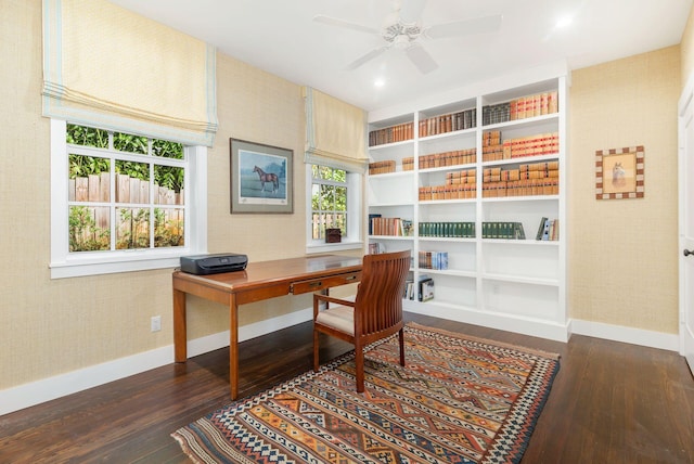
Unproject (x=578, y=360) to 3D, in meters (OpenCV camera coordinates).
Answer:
(1.87, 1.04, 2.76)

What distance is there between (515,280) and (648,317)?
111cm

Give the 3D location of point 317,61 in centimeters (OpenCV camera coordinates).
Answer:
(-28, -159, 319)

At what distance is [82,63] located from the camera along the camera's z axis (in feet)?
7.24

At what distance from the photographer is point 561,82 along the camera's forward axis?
3.23 metres

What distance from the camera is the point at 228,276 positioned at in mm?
2445

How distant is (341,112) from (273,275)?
2.54m

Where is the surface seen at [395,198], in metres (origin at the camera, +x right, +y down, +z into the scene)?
(0.67, -0.46, 4.77)

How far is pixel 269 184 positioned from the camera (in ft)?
11.4

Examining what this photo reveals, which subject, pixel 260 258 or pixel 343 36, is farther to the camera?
pixel 260 258

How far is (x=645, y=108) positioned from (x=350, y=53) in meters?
2.70

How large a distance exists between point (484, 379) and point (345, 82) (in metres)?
3.09

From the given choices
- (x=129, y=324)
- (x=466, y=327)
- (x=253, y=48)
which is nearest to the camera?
(x=129, y=324)

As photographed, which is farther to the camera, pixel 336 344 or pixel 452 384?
pixel 336 344

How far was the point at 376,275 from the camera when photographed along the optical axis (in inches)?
88.0

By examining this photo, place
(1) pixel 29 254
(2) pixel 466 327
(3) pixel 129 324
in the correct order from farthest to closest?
(2) pixel 466 327, (3) pixel 129 324, (1) pixel 29 254

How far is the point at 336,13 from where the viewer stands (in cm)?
248

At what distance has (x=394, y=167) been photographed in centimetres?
455

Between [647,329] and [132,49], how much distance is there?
481cm

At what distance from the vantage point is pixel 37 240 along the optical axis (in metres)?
2.12

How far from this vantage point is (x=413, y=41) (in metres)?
2.33

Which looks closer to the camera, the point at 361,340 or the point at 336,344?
the point at 361,340

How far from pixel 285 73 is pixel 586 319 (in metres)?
3.88
